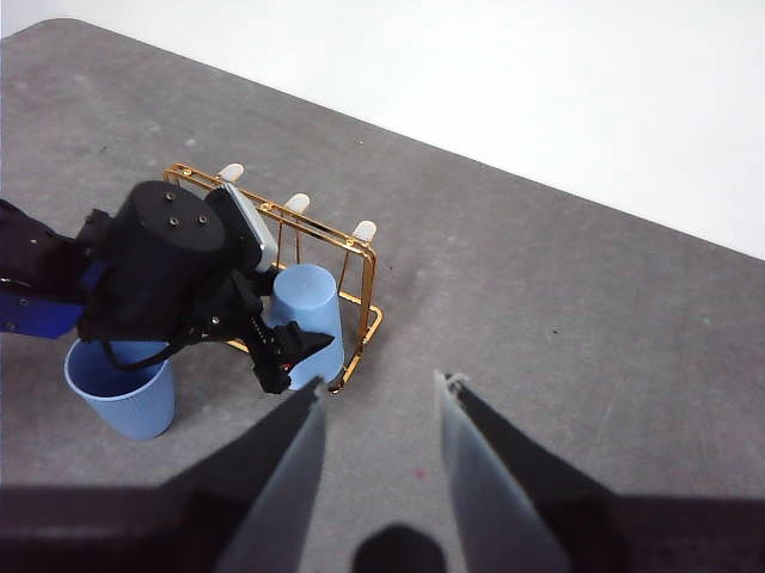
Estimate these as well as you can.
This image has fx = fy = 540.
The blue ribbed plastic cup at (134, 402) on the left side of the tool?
yep

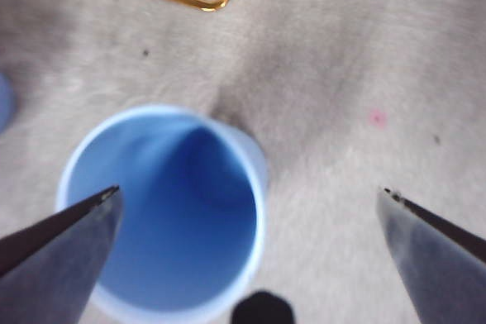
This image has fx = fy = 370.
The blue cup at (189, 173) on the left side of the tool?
yep

